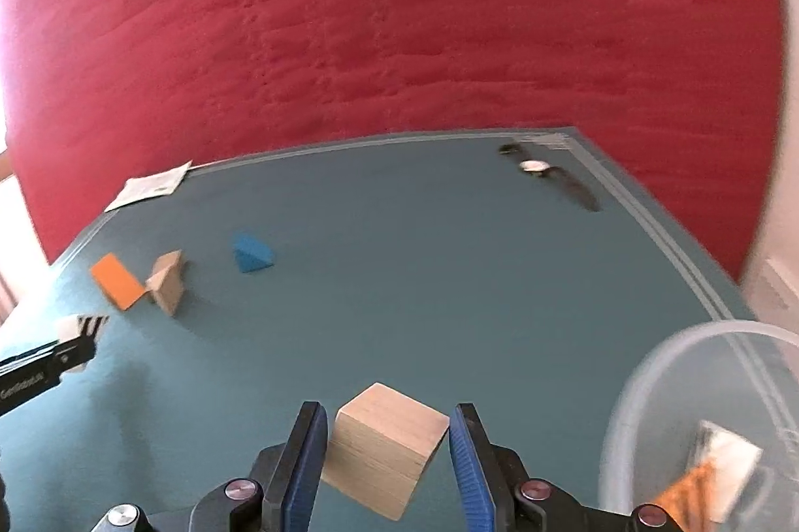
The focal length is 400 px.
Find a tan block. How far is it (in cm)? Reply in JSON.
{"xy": [385, 438], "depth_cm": 10.6}
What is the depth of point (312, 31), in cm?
49.1
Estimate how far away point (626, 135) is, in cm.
53.2
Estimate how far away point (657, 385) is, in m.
0.161
